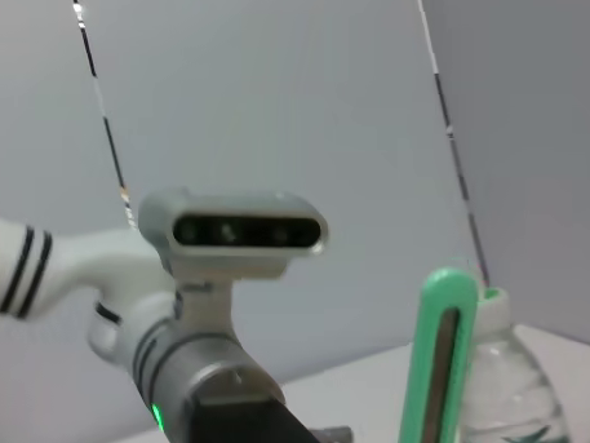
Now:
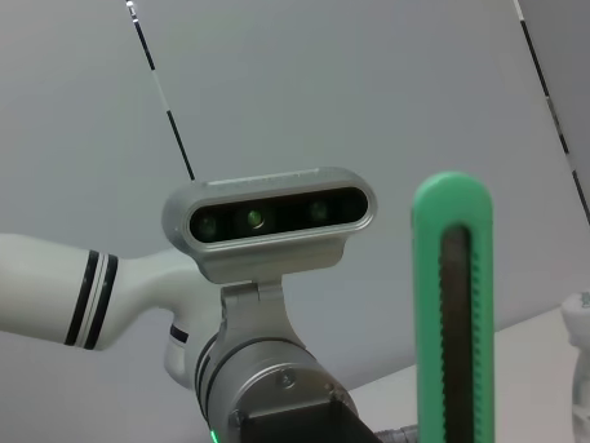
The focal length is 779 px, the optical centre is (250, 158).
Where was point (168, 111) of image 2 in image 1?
[104, 117]
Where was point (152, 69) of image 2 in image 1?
[93, 74]
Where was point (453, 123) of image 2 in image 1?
[367, 156]
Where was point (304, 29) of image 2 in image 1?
[240, 52]
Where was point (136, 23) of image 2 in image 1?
[82, 28]
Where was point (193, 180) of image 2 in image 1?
[119, 182]
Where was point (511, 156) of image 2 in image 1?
[415, 193]
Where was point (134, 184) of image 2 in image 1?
[62, 180]
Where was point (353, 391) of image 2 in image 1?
hidden
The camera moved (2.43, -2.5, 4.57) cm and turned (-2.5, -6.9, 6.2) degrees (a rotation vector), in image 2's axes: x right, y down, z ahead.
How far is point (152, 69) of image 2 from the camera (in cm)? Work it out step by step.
Same point in image 1: (93, 74)
Lens distortion: small
Without the rotation = (93, 74) rotated by (2.5, 6.9, -6.2) degrees = (178, 53)
Shift in x = 178 - 152 = 26 px
Pixels from centre = 178 - 250 = -72 px
Depth = (focal length · move right - pixels from centre · move ahead) / shift = (779 · 2.43 - (-72) · 4.57) / 26 = (1892.97 - (-329.04)) / 26 = 2222.01 / 26 = 85.5 cm
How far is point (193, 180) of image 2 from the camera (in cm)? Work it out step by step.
Same point in image 1: (119, 182)
Lens distortion: small
Without the rotation = (119, 182) rotated by (2.5, 6.9, -6.2) degrees = (215, 157)
Shift in y = 157 - 180 = -23 px
Pixels from centre = 157 - 158 = -1 px
Depth = (focal length · move down - pixels from centre · move ahead) / shift = (779 · (-2.5) - (-1) · 4.57) / (-23) = (-1947.5 - (-4.57)) / (-23) = -1942.93 / (-23) = 84.5 cm
